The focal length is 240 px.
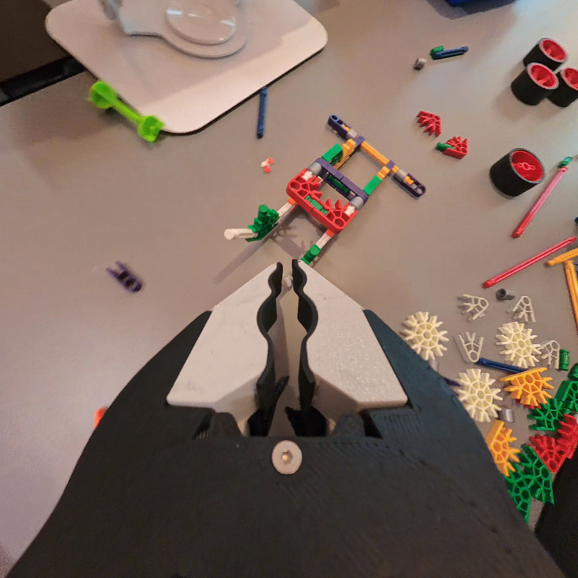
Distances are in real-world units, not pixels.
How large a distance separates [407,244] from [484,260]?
0.259ft

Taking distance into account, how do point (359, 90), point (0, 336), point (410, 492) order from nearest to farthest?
point (410, 492)
point (0, 336)
point (359, 90)

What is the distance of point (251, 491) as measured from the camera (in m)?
0.045

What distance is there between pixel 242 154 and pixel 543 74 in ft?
1.285

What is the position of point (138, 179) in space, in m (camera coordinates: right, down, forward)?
(-0.118, -0.085, 0.189)

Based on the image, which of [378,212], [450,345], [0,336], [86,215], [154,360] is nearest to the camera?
[154,360]

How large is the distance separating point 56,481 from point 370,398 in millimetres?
185

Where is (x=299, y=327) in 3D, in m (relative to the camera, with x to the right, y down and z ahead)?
(0.008, 0.029, 0.182)

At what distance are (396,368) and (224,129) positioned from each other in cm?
23.6

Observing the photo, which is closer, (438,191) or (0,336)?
(0,336)

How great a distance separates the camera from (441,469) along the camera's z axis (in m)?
0.051

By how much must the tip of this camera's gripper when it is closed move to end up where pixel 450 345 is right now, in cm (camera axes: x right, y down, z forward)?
(13.2, 6.2, 4.8)

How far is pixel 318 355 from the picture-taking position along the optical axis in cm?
7.6

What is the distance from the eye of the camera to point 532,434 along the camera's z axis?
0.626ft

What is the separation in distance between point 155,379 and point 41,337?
0.469 ft

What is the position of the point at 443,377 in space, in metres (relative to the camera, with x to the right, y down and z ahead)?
(0.119, 0.067, 0.186)

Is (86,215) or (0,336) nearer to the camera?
(0,336)

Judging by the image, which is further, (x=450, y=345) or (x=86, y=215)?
(x=450, y=345)

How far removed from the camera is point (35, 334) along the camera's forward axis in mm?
151

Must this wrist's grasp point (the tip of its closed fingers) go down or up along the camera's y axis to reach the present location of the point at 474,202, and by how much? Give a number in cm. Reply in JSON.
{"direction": "up", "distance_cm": 7.2}

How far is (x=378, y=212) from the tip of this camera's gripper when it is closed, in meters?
0.120

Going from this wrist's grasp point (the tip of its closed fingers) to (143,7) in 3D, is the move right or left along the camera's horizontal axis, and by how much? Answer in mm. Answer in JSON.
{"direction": "left", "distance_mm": 135}

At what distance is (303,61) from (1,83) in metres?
0.261

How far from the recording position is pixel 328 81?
253 mm

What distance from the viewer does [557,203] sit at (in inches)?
10.43

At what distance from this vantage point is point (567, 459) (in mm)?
186

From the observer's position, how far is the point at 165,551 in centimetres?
3.8
